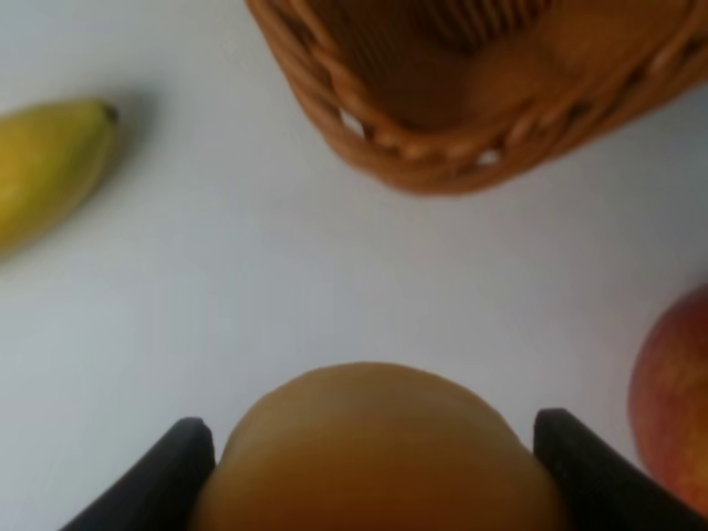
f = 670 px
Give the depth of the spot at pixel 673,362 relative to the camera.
20.4 cm.
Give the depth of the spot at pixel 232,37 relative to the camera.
21.3 cm.
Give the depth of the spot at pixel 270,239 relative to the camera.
22.8 cm.
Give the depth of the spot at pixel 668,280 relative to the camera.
22.1 cm.
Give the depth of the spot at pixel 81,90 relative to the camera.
22.1 cm.
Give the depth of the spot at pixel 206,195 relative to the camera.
22.7 cm.
